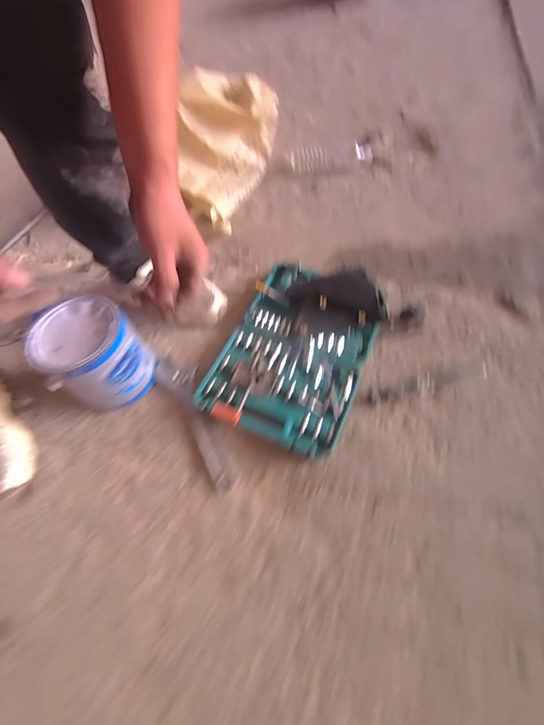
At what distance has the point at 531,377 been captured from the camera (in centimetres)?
63.8

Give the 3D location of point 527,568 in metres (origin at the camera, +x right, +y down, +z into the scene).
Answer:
(0.362, 0.293, 0.464)

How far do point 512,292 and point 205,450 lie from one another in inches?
30.99

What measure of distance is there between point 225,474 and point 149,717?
30.5cm

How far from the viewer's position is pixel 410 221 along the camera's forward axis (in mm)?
861

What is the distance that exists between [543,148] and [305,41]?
3.697ft

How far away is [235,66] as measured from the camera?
1430 mm

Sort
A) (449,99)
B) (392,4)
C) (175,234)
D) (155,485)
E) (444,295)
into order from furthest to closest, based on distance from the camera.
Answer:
(392,4) > (449,99) > (444,295) > (155,485) > (175,234)

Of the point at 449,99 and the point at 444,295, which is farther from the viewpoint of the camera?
the point at 449,99

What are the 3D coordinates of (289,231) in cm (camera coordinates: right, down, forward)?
(4.8, -34.9, 87.4)

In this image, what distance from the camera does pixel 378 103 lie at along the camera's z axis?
1168mm

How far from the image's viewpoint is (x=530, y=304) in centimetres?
73.0

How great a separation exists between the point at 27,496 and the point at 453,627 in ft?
2.284

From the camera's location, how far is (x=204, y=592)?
1.592 ft

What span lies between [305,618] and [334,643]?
0.046m

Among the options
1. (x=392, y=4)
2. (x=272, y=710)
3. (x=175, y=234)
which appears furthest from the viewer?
(x=392, y=4)

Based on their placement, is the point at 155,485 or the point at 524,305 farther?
the point at 524,305

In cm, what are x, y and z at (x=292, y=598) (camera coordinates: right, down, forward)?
(2.9, 34.1, 47.3)

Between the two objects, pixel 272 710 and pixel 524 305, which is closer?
pixel 272 710

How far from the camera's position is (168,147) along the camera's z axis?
314 millimetres

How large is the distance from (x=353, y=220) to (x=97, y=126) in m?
0.655

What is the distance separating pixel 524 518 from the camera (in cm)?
51.0

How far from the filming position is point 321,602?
1.536 feet
